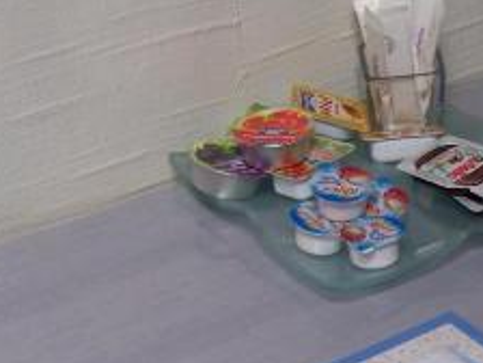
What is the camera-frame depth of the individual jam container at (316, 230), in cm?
106.8
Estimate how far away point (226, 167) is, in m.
1.124
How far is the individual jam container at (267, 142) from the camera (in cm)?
113.3
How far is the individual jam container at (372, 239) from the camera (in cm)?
105.8
